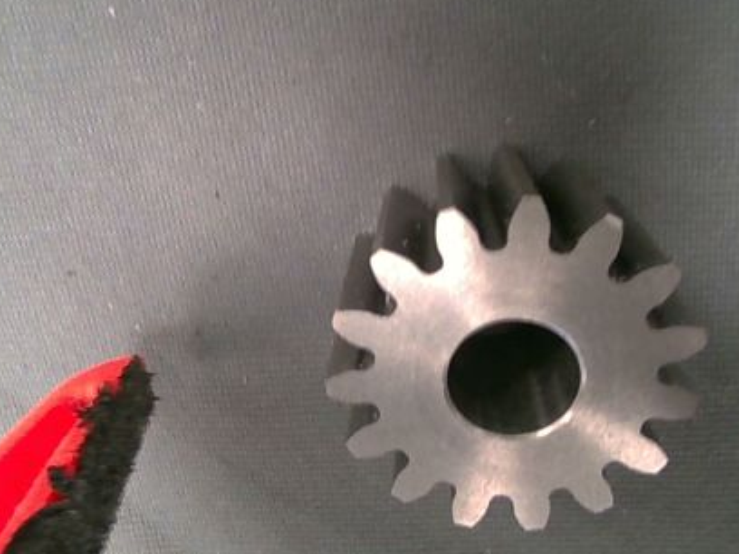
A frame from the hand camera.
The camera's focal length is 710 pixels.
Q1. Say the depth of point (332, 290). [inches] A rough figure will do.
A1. 4 inches, roughly.

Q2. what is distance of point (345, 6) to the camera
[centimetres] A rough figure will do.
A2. 9 centimetres, roughly.

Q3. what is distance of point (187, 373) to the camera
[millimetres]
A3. 111 millimetres, roughly.

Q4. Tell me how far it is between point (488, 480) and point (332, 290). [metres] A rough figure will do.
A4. roughly 0.04 metres

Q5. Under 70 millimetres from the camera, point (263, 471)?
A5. nope

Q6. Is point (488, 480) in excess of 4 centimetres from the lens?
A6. yep

